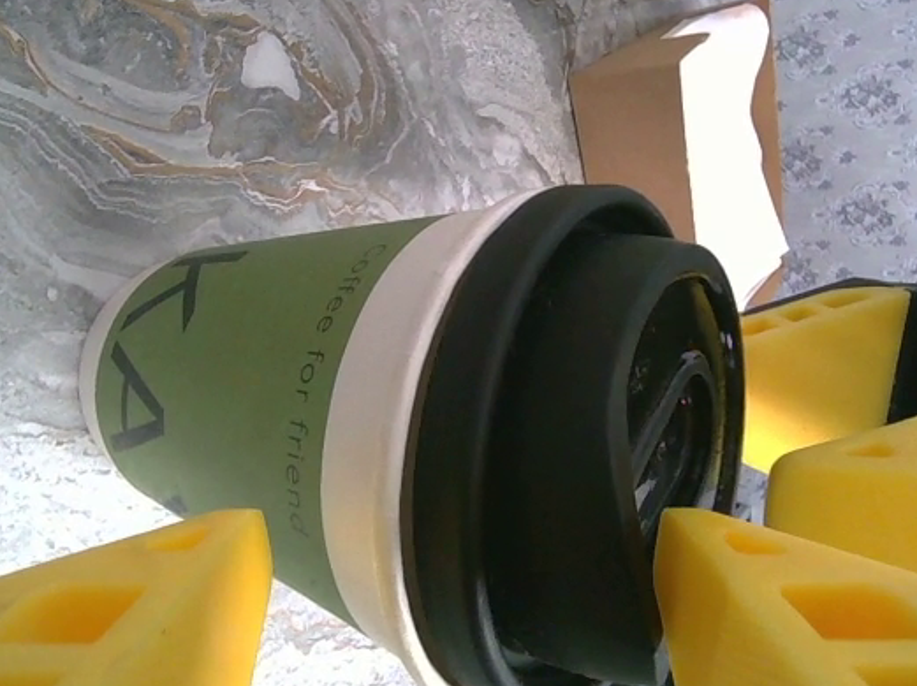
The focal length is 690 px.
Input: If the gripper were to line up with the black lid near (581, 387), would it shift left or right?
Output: right
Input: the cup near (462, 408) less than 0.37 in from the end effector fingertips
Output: no
